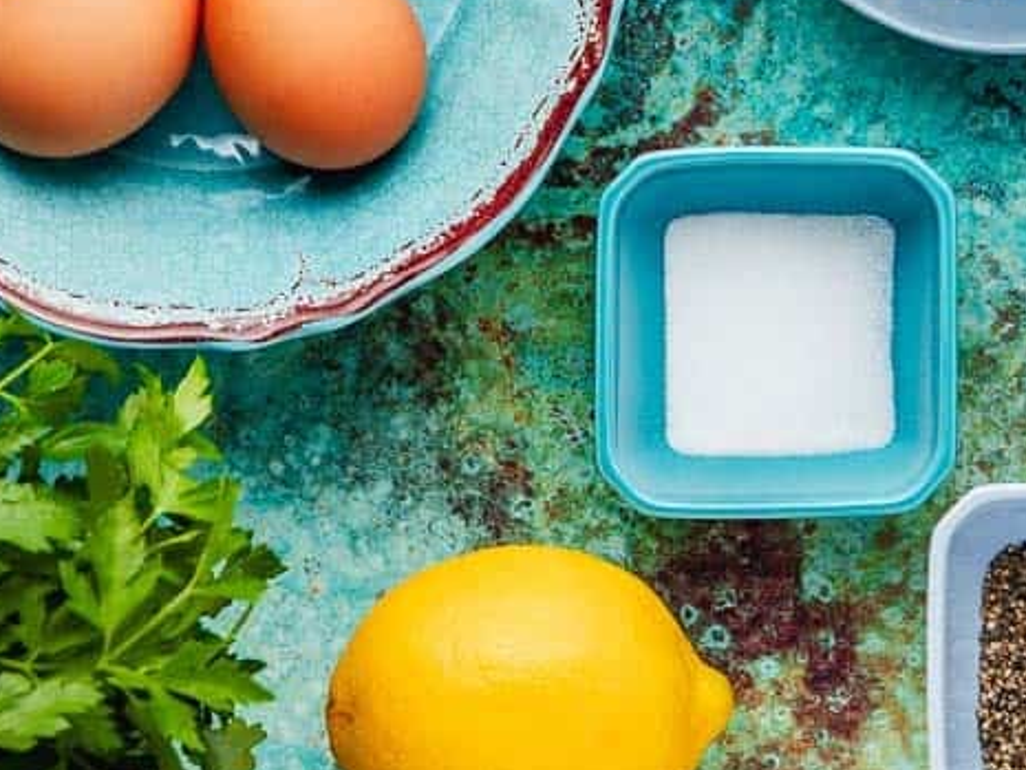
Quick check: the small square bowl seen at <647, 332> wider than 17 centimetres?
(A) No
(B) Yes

(A)

